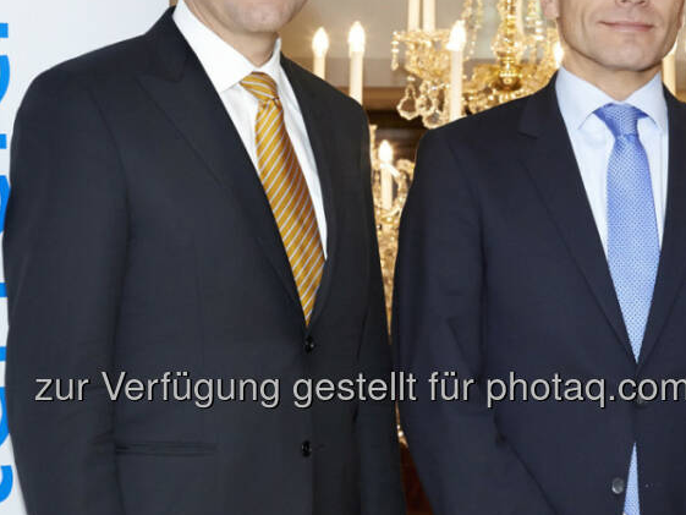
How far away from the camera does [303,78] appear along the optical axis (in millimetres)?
2091

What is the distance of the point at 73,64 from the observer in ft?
6.20

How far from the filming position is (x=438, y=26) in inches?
265

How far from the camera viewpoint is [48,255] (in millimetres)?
1776

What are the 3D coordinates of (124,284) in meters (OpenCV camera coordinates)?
(-0.27, 0.03, 1.83)

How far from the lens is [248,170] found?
1882 millimetres

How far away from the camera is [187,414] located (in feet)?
6.00

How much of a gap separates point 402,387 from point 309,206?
0.28m

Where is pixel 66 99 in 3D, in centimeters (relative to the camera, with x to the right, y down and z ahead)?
(-34, -20, 183)

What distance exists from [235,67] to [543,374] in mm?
580

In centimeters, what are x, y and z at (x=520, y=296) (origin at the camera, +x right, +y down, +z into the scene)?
(24, 5, 195)

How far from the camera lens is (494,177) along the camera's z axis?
1990 millimetres

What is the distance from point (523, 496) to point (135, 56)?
30.1 inches

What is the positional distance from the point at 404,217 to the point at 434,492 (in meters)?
0.40

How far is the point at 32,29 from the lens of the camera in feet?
7.05

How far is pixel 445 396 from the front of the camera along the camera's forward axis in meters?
1.92

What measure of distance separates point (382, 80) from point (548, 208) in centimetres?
505

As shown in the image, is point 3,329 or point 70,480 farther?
point 3,329

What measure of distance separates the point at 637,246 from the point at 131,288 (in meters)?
0.68
